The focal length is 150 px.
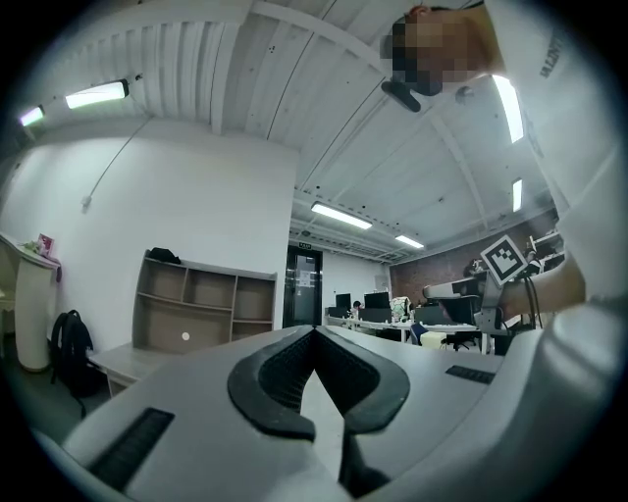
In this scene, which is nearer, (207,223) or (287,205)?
(207,223)

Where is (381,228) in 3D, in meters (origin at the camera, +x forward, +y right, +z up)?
(3.167, 1.553, 0.470)

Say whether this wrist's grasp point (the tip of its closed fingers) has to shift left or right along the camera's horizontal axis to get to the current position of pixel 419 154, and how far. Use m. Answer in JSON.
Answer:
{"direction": "right", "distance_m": 1.393}

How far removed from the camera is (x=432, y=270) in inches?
159.90

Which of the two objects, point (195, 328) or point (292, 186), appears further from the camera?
point (292, 186)

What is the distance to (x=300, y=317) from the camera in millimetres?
3784

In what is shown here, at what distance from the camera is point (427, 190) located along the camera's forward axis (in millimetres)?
2069

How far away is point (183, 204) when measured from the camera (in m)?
0.865

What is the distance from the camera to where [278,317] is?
3.295 ft

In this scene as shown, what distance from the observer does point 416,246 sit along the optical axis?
348.8cm

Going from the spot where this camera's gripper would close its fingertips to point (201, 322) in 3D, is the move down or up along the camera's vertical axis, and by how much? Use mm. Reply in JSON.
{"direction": "down", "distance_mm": 416}

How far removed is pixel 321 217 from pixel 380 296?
1983 mm

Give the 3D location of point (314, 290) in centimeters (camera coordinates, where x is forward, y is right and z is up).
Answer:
(420.2, 2.6, -122.1)

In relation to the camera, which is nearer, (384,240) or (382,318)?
(382,318)

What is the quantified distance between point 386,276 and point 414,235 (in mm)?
2351

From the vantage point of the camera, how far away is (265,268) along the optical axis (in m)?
1.064

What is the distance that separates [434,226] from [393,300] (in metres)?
2.253

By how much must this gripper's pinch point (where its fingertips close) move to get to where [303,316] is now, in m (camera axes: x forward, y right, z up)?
(3.721, -0.282, -1.804)

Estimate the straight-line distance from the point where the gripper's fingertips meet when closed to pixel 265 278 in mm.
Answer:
894

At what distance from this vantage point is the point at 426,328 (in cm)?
152.4

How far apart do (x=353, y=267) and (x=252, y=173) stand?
14.417 ft

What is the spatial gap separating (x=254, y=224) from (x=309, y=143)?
1.237m

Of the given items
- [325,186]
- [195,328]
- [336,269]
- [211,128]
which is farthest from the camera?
[336,269]

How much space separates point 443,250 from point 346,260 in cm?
316.7

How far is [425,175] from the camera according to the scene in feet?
5.885

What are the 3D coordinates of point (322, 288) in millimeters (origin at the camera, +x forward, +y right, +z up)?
(4189, 256, -1159)

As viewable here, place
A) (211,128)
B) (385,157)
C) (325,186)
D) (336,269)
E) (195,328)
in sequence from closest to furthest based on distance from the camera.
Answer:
1. (195,328)
2. (211,128)
3. (385,157)
4. (325,186)
5. (336,269)
